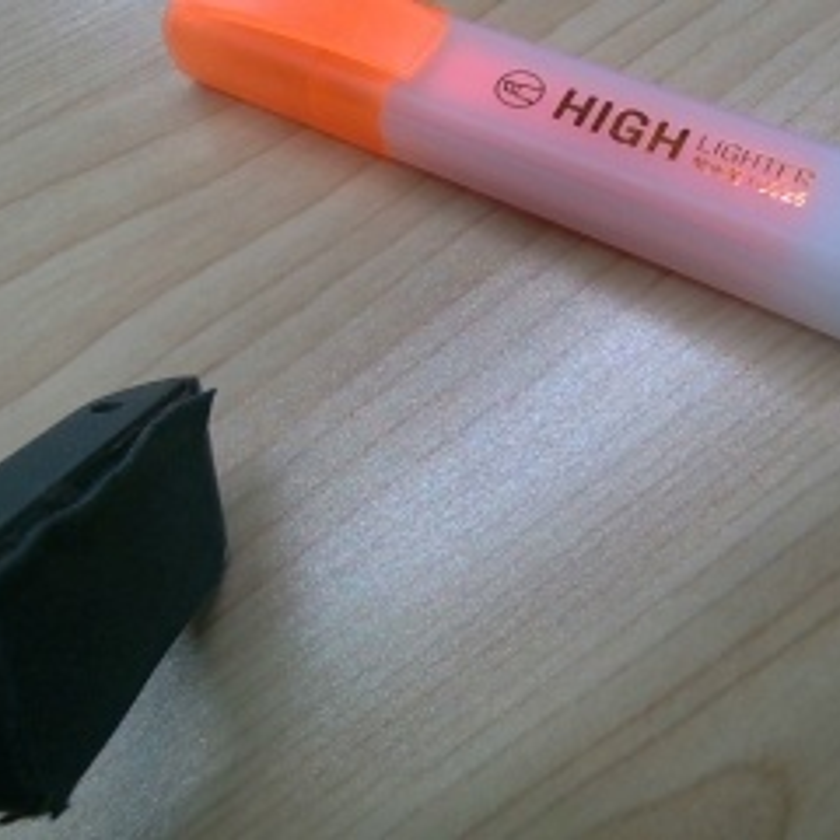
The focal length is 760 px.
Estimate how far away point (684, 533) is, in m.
0.096
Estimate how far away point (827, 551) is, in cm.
9.6
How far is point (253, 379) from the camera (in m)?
0.104
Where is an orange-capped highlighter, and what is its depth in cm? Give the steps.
Location: (568, 159)
Opposite edges: (536, 215), (589, 63)
Apparent span = √((589 − 536)² + (215 − 63)²) = 161 px
Real span ≈ 2.3 cm
Distance = focal length × real span / apparent span = 760 × 2.3 / 161 = 10.9 cm
